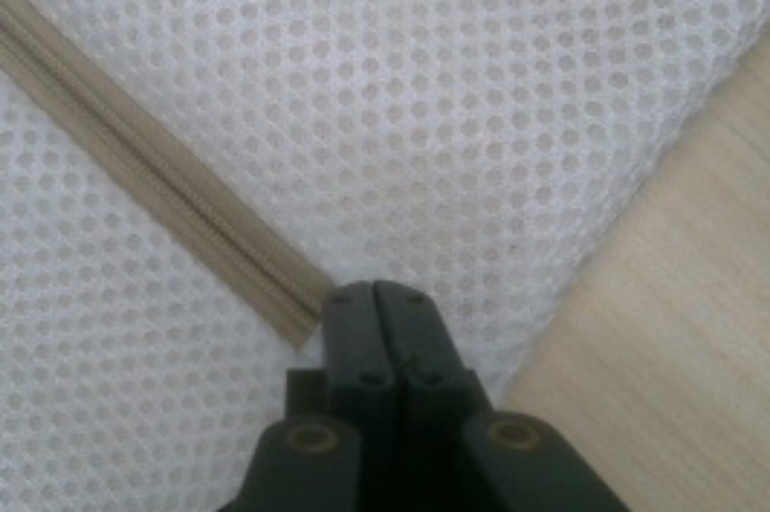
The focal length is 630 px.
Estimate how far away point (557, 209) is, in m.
0.089
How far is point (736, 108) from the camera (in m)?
0.105
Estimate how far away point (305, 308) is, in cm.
9.4
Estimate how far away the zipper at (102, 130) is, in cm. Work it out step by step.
Real span ≈ 1.0 cm
Opposite edges: (86, 148), (131, 100)
Apparent span = √((131 - 86)² + (148 - 100)²) = 66 px
Distance = focal length × real span / apparent span = 630 × 1.0 / 66 = 9.5 cm
